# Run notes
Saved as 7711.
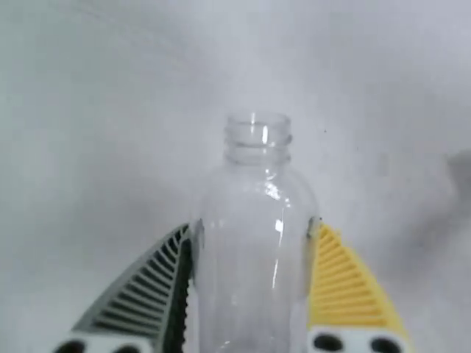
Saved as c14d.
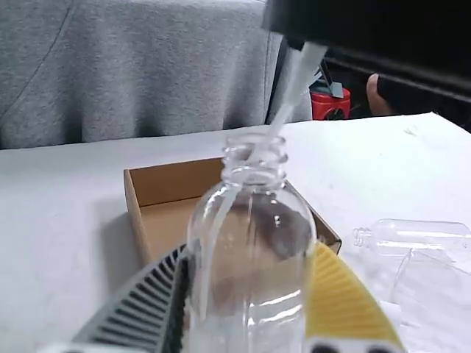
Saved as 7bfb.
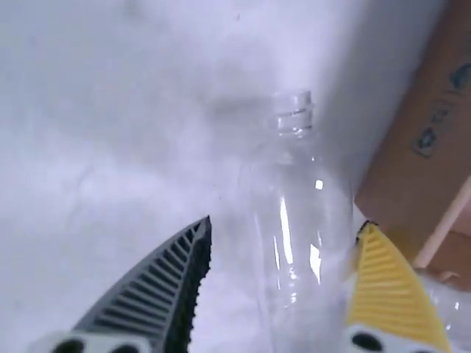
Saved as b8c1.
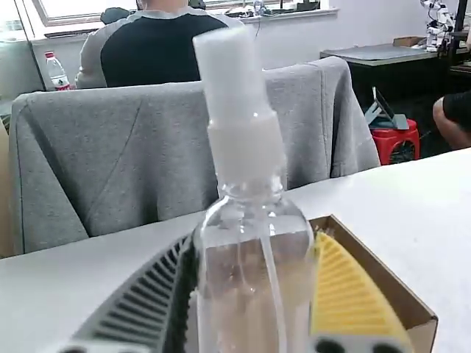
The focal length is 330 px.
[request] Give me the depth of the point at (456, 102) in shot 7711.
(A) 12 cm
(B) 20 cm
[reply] B
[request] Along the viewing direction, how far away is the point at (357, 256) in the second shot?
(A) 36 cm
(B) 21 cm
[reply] A
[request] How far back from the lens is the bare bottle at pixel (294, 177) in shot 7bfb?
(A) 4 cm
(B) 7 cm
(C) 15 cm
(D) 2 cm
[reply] C
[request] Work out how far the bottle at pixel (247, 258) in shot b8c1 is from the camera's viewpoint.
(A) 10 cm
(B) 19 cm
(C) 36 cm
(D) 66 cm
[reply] A
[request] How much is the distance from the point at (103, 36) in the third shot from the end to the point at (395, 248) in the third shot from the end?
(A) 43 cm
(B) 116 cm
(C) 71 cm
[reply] A
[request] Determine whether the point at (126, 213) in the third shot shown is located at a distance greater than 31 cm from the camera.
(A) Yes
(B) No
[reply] B
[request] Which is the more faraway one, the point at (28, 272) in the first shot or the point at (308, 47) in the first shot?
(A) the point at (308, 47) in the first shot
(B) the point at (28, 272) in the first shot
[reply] B
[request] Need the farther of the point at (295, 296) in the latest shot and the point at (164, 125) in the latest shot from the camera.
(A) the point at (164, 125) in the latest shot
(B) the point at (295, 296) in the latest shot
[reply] A
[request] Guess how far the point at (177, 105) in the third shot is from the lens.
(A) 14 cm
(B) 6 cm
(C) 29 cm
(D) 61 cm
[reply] A
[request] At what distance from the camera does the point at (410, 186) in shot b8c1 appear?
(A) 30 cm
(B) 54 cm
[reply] B
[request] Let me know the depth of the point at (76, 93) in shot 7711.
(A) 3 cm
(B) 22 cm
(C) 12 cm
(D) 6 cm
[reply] B
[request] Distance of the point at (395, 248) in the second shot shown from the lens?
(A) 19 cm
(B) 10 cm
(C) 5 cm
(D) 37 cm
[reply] D
